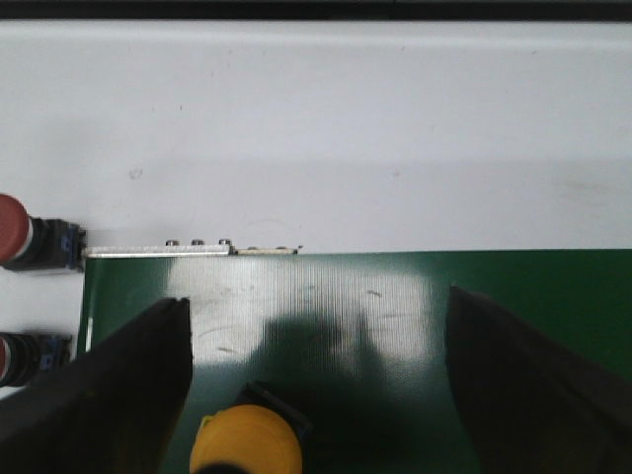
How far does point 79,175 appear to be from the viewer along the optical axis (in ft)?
1.09

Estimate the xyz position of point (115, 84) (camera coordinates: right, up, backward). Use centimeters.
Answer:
(-14.5, 9.5, -35.2)

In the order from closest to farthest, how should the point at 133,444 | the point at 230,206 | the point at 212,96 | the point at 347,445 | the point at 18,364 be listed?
the point at 133,444
the point at 347,445
the point at 18,364
the point at 230,206
the point at 212,96

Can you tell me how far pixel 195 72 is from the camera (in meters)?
0.35

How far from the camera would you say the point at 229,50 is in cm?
35.9

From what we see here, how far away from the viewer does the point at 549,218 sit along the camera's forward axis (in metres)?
0.33

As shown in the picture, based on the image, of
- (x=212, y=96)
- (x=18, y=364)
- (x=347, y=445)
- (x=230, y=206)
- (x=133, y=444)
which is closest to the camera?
(x=133, y=444)

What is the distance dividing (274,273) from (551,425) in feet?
0.60

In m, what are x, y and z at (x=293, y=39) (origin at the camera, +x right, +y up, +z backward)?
(-0.017, 0.132, -0.362)

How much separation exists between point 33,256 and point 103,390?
230 mm

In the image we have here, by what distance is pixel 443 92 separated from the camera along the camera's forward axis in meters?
0.35

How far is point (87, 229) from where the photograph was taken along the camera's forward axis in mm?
322

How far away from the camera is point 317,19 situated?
14.46 inches

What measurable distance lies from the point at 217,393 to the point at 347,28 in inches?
10.60

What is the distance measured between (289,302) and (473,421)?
148 millimetres

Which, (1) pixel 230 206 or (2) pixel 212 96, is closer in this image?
(1) pixel 230 206

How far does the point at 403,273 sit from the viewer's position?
0.820 ft

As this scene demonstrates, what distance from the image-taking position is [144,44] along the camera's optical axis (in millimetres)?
360

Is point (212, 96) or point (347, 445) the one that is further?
point (212, 96)

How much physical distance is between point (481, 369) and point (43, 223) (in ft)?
0.83

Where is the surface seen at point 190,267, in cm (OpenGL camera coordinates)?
(-6.5, -2.6, -25.0)

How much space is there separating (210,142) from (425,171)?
0.493 feet
